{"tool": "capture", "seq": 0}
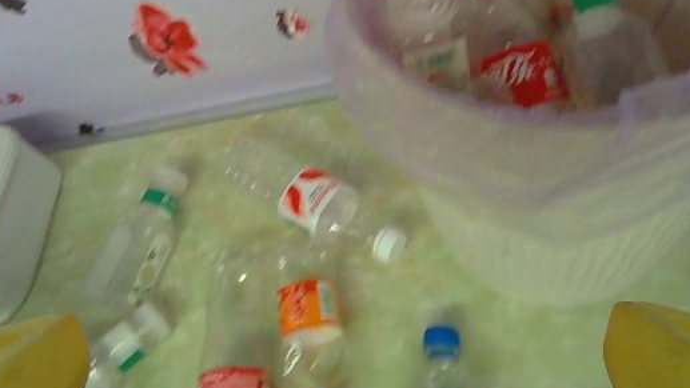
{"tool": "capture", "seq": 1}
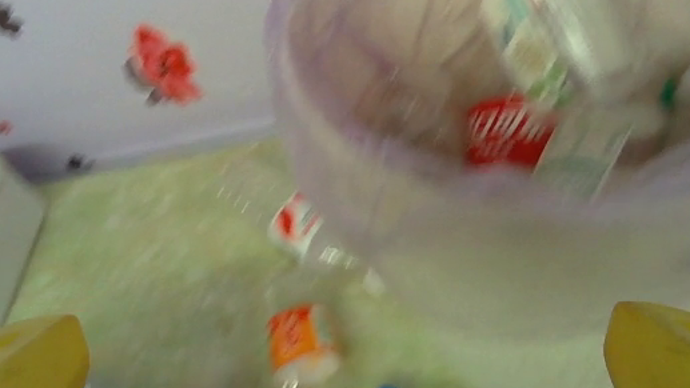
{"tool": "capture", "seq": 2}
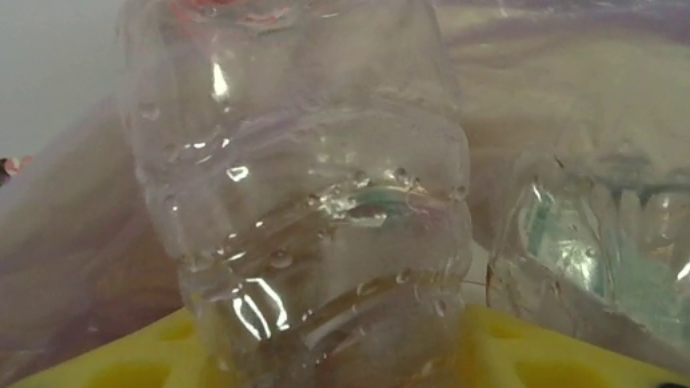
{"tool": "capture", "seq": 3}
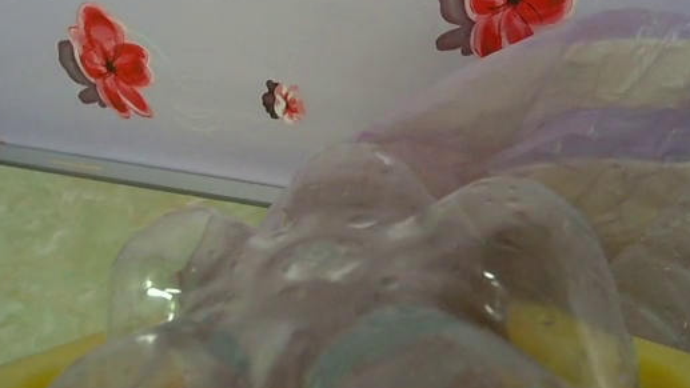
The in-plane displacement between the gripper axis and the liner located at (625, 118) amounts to 99 mm right and 2 mm up.
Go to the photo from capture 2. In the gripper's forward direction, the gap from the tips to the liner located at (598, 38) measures 116 mm.
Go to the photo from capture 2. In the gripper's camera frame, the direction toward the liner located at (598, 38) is up.
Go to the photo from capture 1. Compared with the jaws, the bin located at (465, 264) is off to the right.
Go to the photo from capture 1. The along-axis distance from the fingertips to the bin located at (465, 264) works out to 72 mm.
